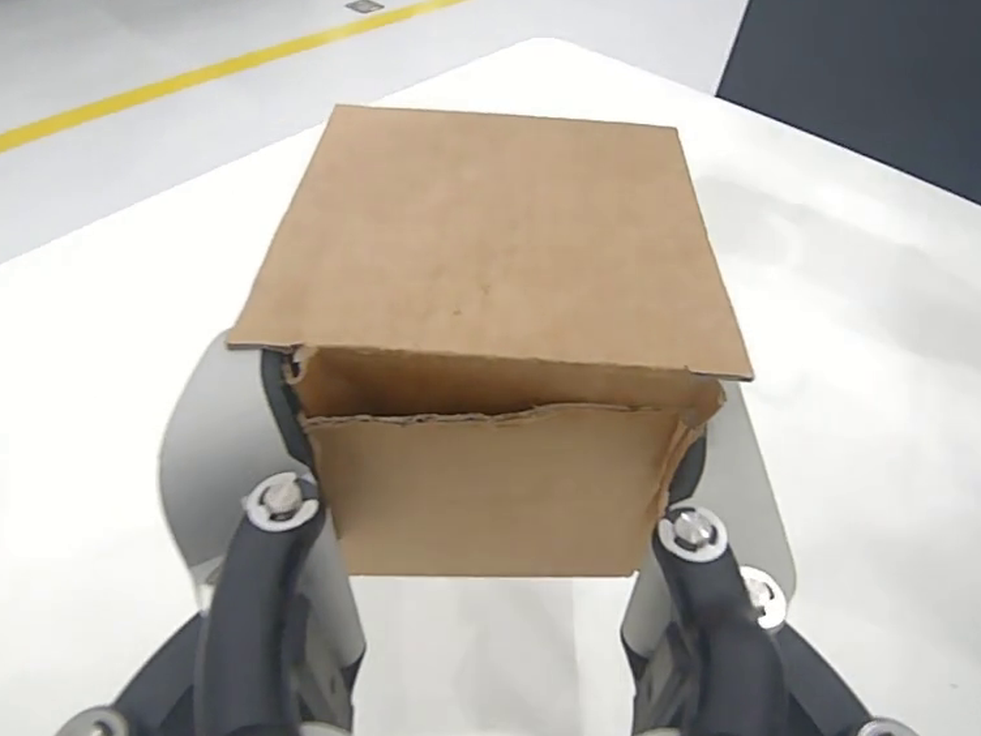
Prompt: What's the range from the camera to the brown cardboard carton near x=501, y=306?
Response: 10.7 centimeters

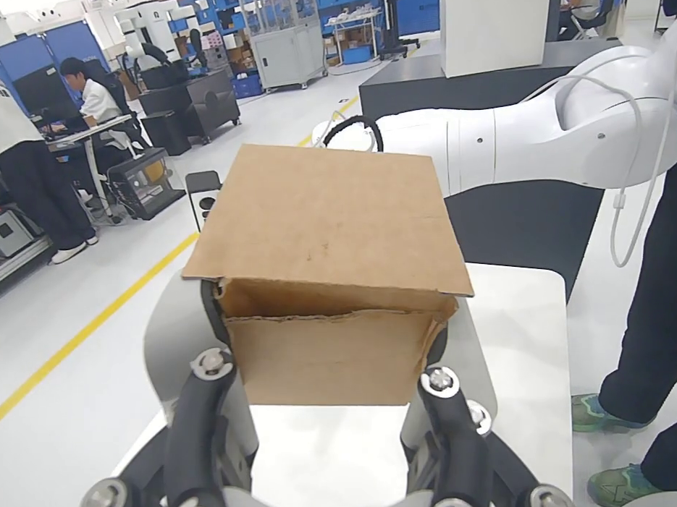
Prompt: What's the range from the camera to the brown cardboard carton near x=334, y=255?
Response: 10.5 centimeters

